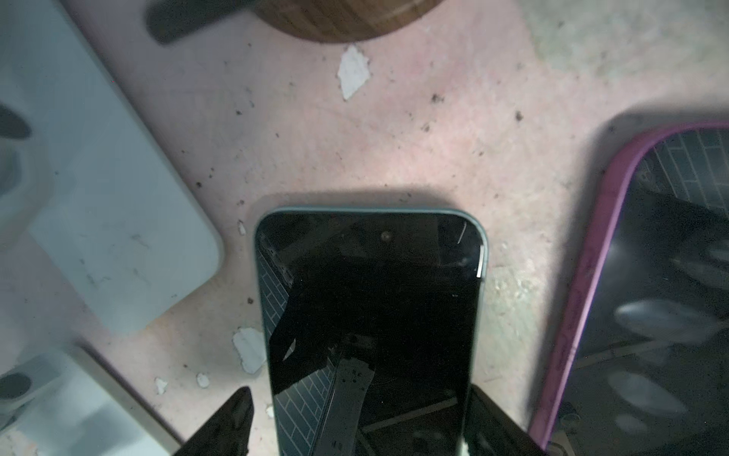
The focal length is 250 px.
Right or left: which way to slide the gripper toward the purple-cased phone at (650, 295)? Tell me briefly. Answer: For the purple-cased phone at (650, 295), it's right.
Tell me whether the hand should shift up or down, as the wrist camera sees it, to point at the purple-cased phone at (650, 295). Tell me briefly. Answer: Should be up.
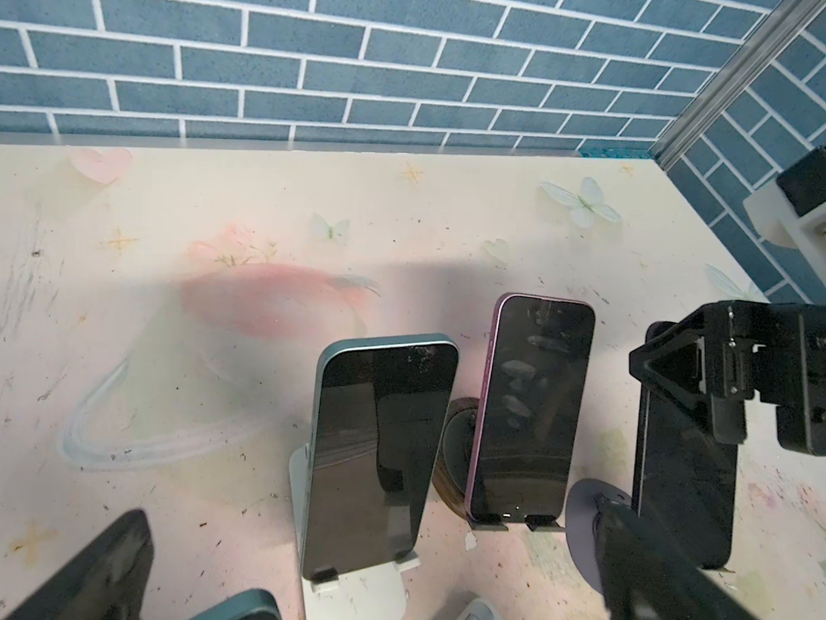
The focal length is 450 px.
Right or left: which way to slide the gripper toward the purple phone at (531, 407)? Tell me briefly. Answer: For the purple phone at (531, 407), it's right.
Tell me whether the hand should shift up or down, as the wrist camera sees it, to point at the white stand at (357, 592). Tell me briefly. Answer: Should be down.
